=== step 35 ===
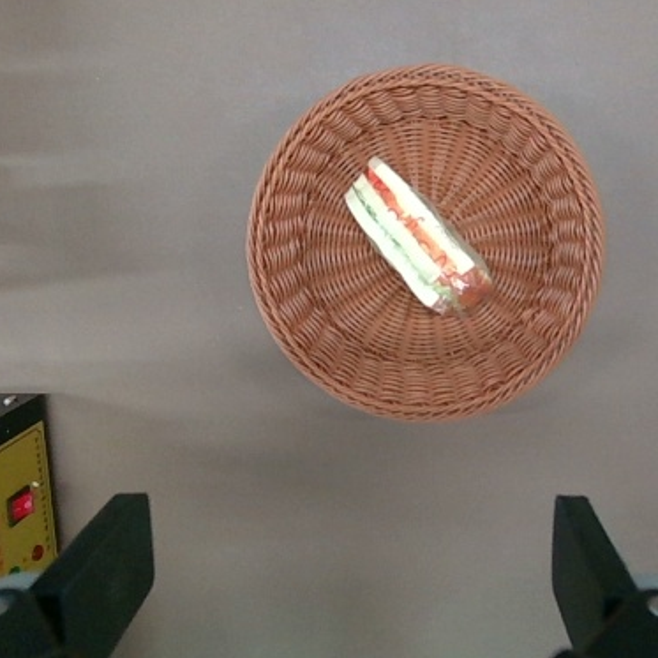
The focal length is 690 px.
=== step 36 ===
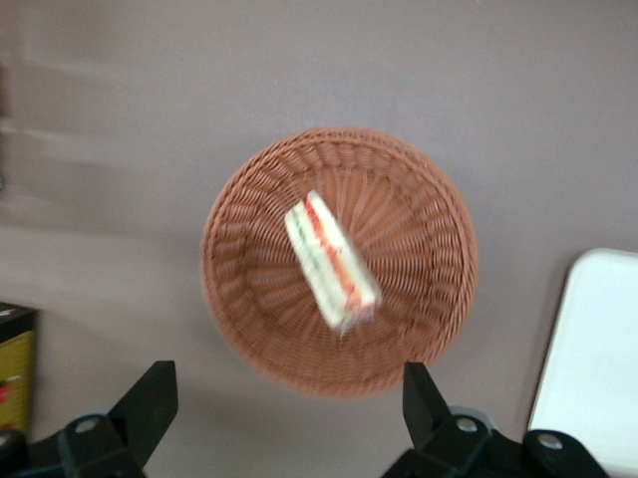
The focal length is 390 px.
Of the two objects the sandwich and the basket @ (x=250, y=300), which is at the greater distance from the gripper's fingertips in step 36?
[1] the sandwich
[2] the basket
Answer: [2] the basket
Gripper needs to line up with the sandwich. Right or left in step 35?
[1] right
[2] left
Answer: [1] right
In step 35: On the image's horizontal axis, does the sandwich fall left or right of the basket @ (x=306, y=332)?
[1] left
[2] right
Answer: [2] right
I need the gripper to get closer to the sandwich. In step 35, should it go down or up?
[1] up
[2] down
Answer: [1] up
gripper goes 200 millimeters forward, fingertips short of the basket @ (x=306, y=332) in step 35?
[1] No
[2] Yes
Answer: [2] Yes
